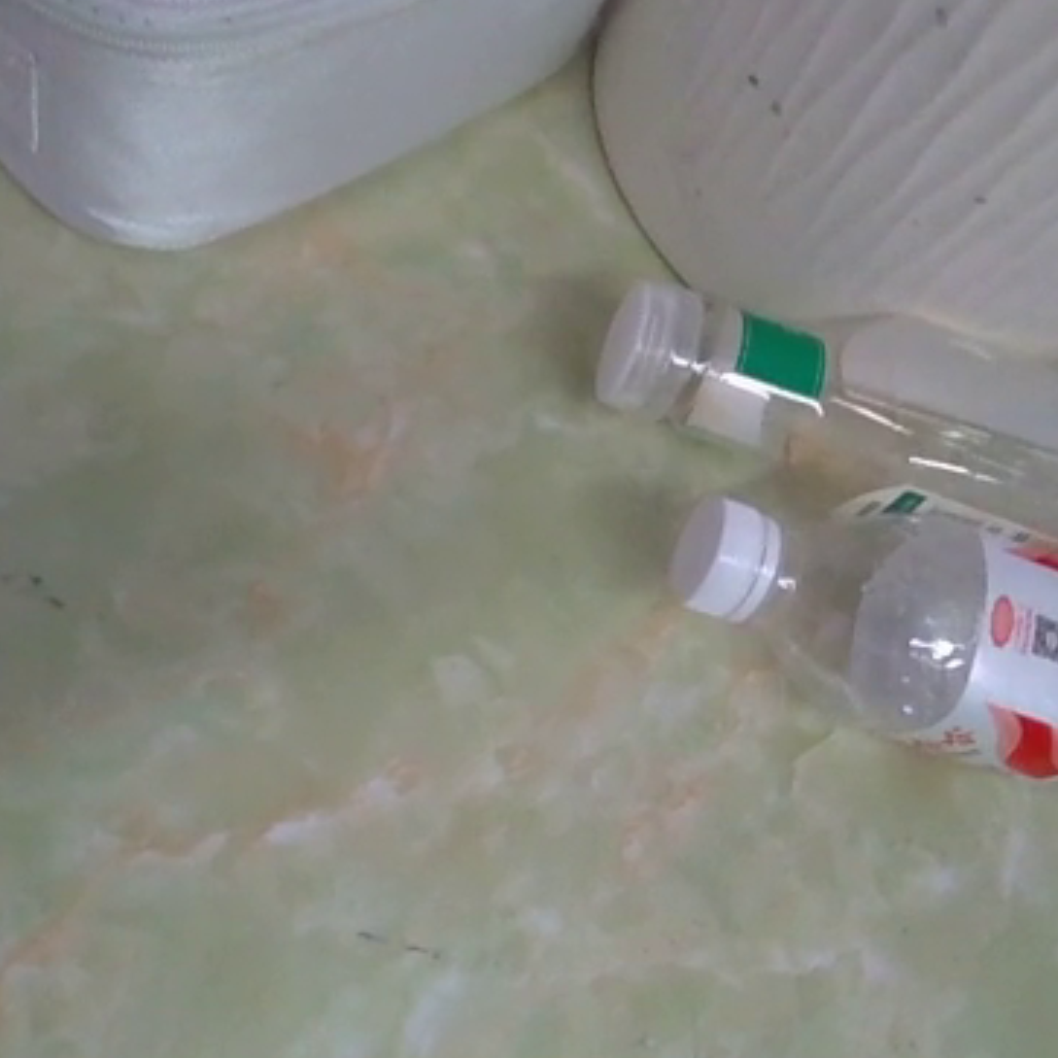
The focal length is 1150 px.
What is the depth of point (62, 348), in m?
0.308
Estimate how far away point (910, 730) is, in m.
0.316
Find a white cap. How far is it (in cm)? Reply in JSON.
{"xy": [727, 561], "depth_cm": 30.8}
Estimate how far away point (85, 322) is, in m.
0.314
